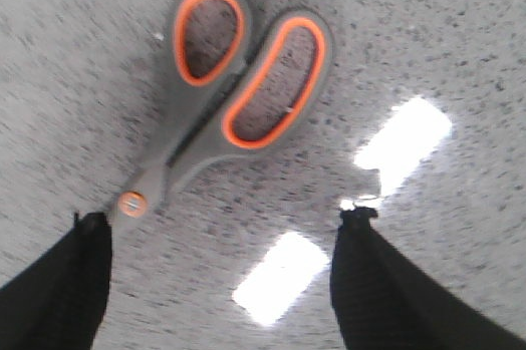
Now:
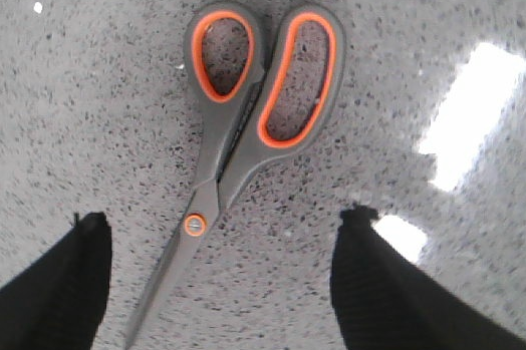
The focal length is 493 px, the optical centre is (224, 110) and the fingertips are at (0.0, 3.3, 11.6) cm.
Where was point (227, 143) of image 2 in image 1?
[188, 128]
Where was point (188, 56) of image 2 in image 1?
[169, 28]
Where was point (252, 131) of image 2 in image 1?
[217, 123]
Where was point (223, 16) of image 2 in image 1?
out of view
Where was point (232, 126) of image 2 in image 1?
[197, 113]
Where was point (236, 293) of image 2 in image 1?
[155, 283]
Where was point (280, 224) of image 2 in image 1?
[220, 224]
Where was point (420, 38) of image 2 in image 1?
[403, 75]
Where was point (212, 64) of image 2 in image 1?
[192, 43]
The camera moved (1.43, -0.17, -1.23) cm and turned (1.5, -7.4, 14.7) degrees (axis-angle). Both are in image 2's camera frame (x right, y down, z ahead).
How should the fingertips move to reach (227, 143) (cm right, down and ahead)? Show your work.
Same point in image 1: (188, 128)
Lens distortion: small
Corrected for the turn = (188, 128) rotated by (-1.5, 7.4, -14.7) degrees = (258, 141)
Disparity in x = 258 - 227 = 31 px
Pixels from centre = 258 - 224 = 34 px
Depth = (focal length * move right - pixels from centre * move ahead) / disparity = (493 * 1.43 - 34 * (-1.23)) / 31 = (704.99 - (-41.82)) / 31 = 746.81 / 31 = 24.1 cm
Right of the camera = (x - centre x) * depth / focal length = (227 - 224) * 24.1 / 493 = 0.1 cm
Down from the camera = (y - centre y) * depth / focal length = (143 - 110) * 24.1 / 493 = 1.6 cm
Offset = (right, down, depth) - fingertips = (0.1, 1.6, 24.1) - (0.0, 3.3, 11.6) = (0.1, -1.7, 12.5) cm
Would closing now pinch that exact spot? no
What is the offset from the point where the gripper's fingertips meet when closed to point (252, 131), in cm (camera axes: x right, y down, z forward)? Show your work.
Same point in image 1: (217, 123)
Lens distortion: small
Corrected for the turn = (217, 123) rotated by (-1.5, 7.4, -14.7) degrees = (285, 129)
Disparity in x = 285 - 252 = 33 px
Pixels from centre = 285 - 224 = 61 px
Depth = (focal length * move right - pixels from centre * move ahead) / disparity = (493 * 1.43 - 61 * (-1.23)) / 33 = (704.99 - (-75.03)) / 33 = 780.02 / 33 = 23.6 cm
Right of the camera = (x - centre x) * depth / focal length = (252 - 224) * 23.6 / 493 = 1.3 cm
Down from the camera = (y - centre y) * depth / focal length = (131 - 110) * 23.6 / 493 = 1.0 cm
Offset = (right, down, depth) - fingertips = (1.3, 1.0, 23.6) - (0.0, 3.3, 11.6) = (1.3, -2.3, 12.0) cm
Would closing now pinch that exact spot? no
